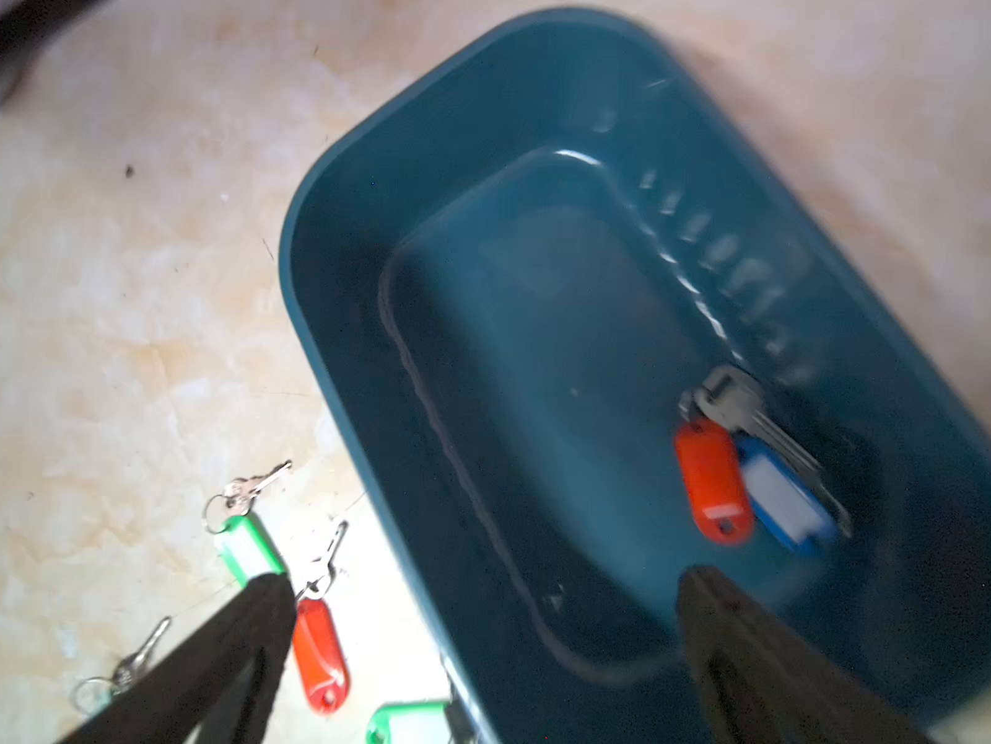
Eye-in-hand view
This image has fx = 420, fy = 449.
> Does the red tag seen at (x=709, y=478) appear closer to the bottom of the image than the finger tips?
No
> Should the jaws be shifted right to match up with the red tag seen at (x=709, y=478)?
Yes
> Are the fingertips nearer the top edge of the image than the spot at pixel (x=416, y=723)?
Yes
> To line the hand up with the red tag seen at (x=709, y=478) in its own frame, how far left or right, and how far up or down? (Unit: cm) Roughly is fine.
9 to the right; 3 down
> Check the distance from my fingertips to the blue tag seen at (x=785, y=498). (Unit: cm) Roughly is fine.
15
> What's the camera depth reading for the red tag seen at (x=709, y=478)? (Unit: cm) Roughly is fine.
17
